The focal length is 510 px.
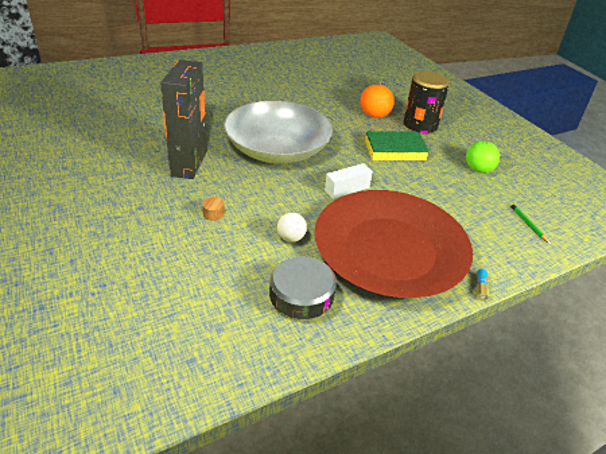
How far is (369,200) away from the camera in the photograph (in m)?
0.818

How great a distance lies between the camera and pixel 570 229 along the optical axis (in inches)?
32.32

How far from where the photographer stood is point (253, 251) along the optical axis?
0.738m

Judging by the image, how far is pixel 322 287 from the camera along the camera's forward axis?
645 mm

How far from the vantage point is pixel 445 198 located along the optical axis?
86.4cm

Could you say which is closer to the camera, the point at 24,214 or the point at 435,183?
the point at 24,214

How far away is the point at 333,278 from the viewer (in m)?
0.658

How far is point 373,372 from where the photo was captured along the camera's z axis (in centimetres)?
166.2

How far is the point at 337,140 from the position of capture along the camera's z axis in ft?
3.235

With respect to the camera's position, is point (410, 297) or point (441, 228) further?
point (441, 228)

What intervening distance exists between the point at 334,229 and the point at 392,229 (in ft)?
0.308

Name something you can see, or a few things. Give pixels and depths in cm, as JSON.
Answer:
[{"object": "cylinder", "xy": [213, 209], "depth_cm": 77.0}, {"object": "plate", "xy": [393, 244], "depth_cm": 76.1}, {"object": "bowl", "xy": [278, 131], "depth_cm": 98.7}, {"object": "box", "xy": [185, 117], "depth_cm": 78.3}]

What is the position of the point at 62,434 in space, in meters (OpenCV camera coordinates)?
(-0.232, 0.200, 0.529)

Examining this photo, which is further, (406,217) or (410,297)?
(406,217)

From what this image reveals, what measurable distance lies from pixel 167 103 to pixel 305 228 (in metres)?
0.281

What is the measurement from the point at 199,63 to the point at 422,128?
1.517 feet

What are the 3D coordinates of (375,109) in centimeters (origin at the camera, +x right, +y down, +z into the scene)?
(15.2, -24.4, 103.2)

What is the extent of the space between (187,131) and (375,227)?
0.328m
